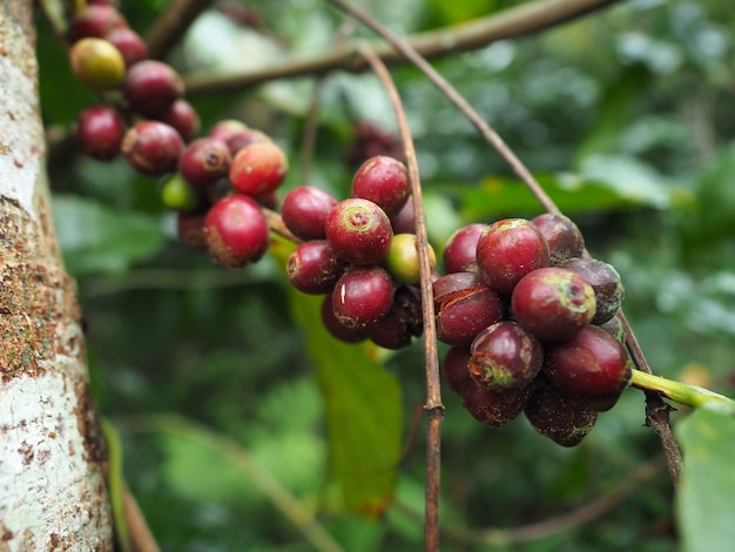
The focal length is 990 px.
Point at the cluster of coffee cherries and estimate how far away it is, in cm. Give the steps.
Pixel: (532, 327)
Opposite edges: (490, 226), (579, 442)
Size in pixels = sqrt((579 - 490)**2 + (442 - 226)**2) = 234 px
Actual size ~ 4.2 cm
Distance from the camera = focal length * actual size / size in pixels = 990 * 4.2 / 234 = 17.8 cm
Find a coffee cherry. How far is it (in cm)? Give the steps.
Pixel: (589, 367)
Opposite edges: (546, 350), (627, 382)
Size in pixels = sqrt((627 - 546)**2 + (382 - 350)**2) = 87 px
Actual size ~ 1.5 cm
Distance from the camera = focal length * actual size / size in pixels = 990 * 1.5 / 87 = 17.1 cm
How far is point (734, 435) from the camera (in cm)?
15.4
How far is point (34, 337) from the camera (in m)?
0.188
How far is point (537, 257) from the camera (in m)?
0.179
